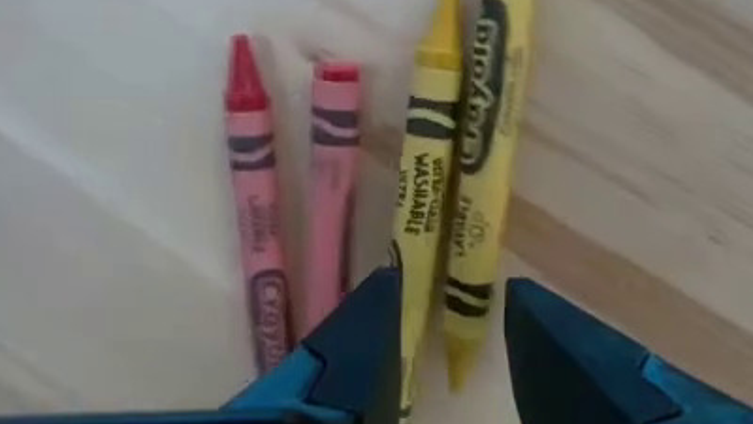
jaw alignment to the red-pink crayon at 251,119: 4.0 cm to the left, 2.9 cm up
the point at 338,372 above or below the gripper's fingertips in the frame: below
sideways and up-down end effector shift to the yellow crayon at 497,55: 0.4 cm to the right, 4.2 cm up
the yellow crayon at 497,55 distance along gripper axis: 0.6 cm
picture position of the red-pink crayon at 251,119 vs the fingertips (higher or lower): higher
